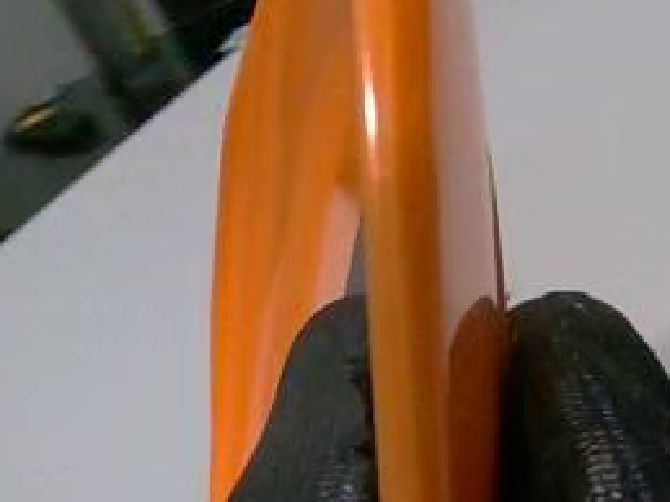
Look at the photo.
[INFO] the point at (464, 6) depth (from camera) (mm): 75
[INFO] the point at (650, 480) to the point at (464, 6) straight line (mm): 35
[INFO] relative depth the point at (247, 285) wrt the point at (629, 464) (mm): 151
[INFO] the point at (247, 285)–the point at (497, 404) distance (mm): 147
[INFO] the point at (288, 410) camera distance (mm): 74
[INFO] real distance the point at (629, 464) to the point at (288, 410) (mm): 23
[INFO] sensor-to-point at (497, 404) distance (mm): 75
[INFO] the point at (650, 480) camera distance (mm): 65
